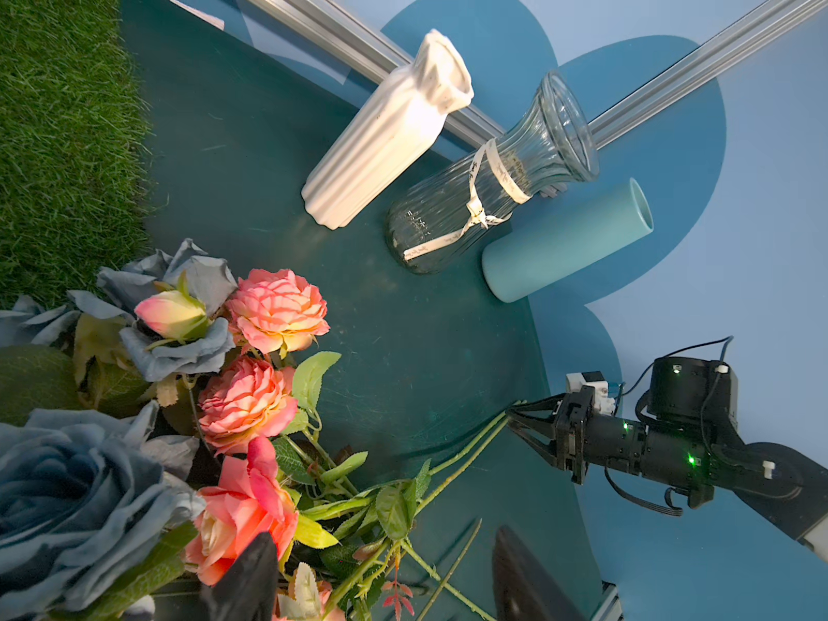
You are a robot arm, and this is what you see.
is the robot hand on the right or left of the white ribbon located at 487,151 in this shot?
left
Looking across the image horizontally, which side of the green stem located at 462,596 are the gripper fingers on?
left
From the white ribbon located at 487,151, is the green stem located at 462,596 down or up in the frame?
down
